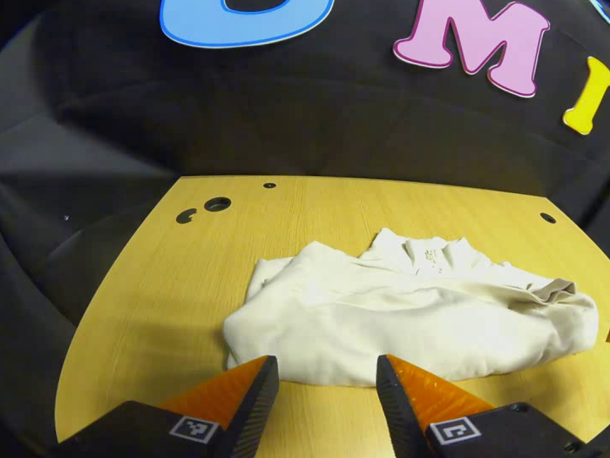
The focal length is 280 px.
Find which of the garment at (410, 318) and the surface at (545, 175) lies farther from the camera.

the surface at (545, 175)

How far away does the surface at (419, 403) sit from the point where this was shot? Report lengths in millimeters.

78 millimeters

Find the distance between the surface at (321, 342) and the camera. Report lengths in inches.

9.6 inches

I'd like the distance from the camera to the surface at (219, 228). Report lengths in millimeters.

459 millimeters

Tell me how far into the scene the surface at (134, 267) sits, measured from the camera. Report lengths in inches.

14.5 inches

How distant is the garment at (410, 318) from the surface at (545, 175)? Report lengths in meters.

0.705 meters

